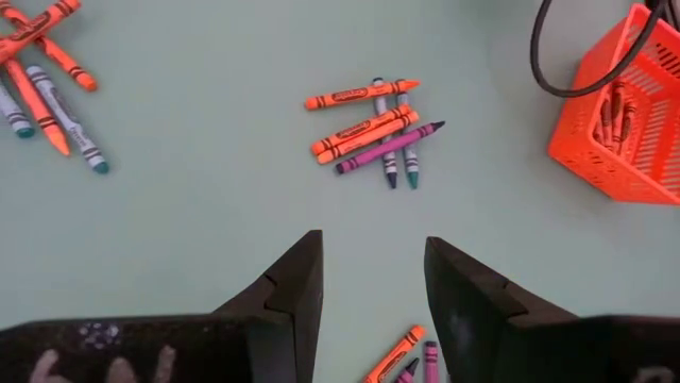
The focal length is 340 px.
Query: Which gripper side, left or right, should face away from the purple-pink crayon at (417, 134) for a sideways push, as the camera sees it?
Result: left
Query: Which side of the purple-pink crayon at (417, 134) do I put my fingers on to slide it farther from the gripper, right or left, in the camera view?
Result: left
